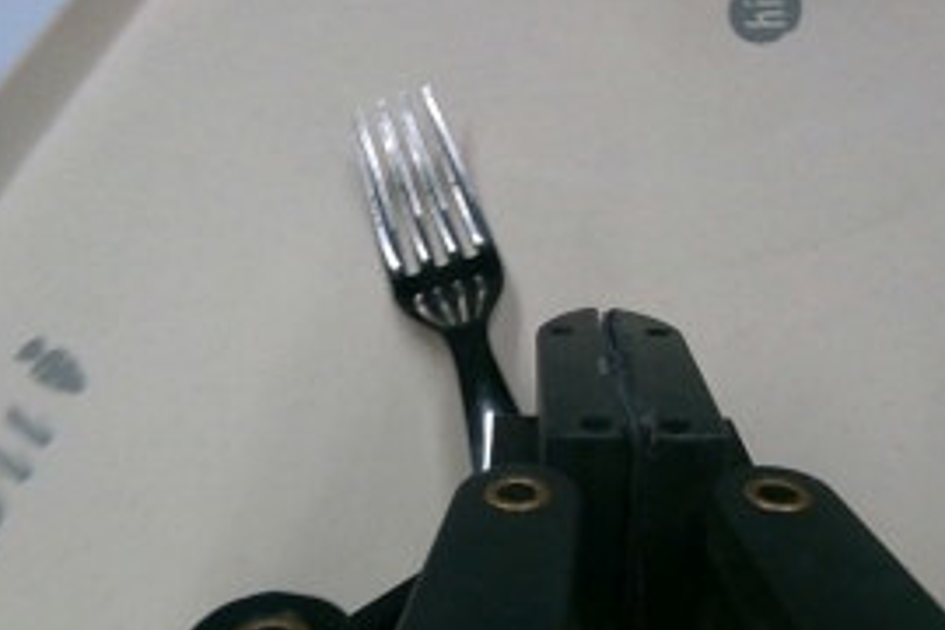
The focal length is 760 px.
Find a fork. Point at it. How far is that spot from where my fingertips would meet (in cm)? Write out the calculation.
Where the fingertips would meet: pixel (622, 449), depth: about 11.2 cm
Fork: pixel (435, 232), depth: about 16.7 cm
Ahead = object depth - fingertip depth = 16.7 - 11.2 = 5.5 cm
Right of the fingertips: about -3.6 cm
Down from the fingertips: about -4.4 cm
Total distance = sqrt(ahead^2 + right^2 + down^2) = sqrt(5.5^2 + (-3.6)^2 + (-4.4)^2) = 7.9 cm
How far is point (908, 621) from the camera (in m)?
0.060
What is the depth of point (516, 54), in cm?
19.5
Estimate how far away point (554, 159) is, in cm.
17.5
